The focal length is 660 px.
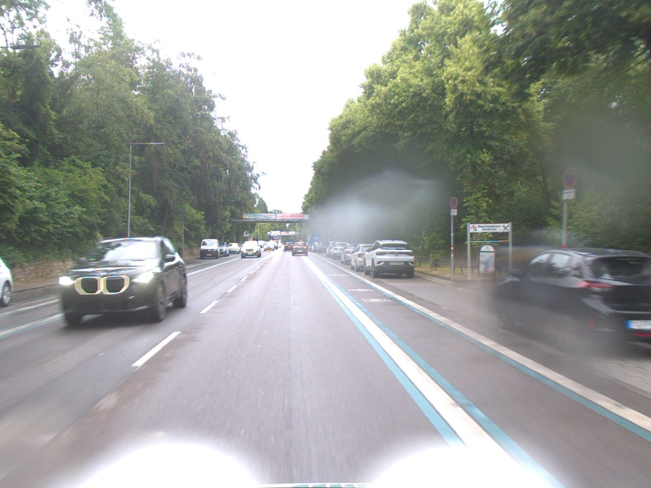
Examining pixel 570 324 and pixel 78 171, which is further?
pixel 78 171

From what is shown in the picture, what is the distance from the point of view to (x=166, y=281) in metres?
13.1

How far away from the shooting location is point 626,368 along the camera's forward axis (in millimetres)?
8358

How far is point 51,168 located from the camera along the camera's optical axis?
121 feet

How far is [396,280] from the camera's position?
1054 inches

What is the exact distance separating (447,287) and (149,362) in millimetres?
15990

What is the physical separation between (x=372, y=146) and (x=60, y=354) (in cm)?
2618

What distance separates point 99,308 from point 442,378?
25.4 feet

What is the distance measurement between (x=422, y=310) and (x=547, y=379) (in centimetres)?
757

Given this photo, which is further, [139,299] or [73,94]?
[73,94]

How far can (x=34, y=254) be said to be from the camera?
2962cm

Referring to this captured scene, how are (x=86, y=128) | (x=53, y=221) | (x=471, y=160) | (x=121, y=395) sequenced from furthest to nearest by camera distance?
(x=86, y=128), (x=53, y=221), (x=471, y=160), (x=121, y=395)

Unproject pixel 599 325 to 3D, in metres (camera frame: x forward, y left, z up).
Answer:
(8.98, -3.70, -1.05)

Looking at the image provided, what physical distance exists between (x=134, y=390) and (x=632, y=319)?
641 centimetres

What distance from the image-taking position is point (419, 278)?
92.9ft

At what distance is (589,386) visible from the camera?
23.4 ft

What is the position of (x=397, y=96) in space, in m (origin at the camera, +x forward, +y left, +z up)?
(25.64, -2.80, 5.49)

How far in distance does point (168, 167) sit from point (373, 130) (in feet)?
86.7

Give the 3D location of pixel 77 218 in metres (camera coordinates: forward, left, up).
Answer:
(33.41, 12.71, 1.25)

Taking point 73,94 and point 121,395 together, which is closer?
point 121,395

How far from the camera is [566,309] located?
976 centimetres

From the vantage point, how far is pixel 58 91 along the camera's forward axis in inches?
1511

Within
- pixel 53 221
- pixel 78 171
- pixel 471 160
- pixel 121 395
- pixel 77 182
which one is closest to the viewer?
pixel 121 395
